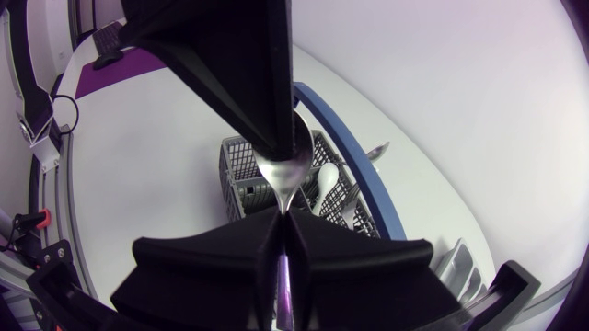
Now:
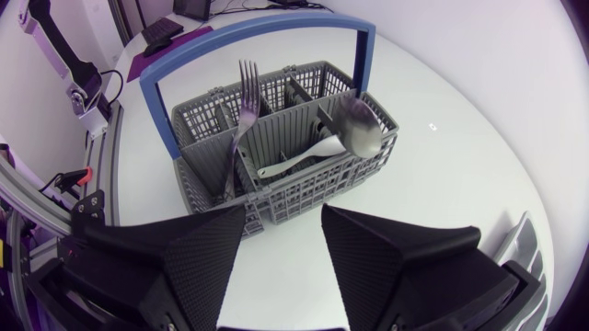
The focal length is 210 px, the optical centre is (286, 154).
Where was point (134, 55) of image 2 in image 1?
[84, 64]
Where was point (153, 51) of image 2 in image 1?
[103, 63]
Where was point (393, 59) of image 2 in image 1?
[340, 96]
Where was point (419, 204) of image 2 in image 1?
hidden
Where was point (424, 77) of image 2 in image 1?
[369, 115]
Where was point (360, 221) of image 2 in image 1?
on the gripper
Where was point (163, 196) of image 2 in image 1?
[130, 244]
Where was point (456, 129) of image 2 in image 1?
[397, 167]
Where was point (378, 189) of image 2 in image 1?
hidden
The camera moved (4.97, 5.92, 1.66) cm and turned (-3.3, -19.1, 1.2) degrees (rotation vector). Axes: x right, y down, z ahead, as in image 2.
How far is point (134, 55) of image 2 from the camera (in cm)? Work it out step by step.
Same point in image 1: (84, 64)
Lens distortion: too large to triangulate
Depth ≈ 63.6 cm
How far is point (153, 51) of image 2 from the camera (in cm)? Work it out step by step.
Same point in image 1: (103, 63)
Lens distortion: too large to triangulate
Depth ≈ 59.0 cm
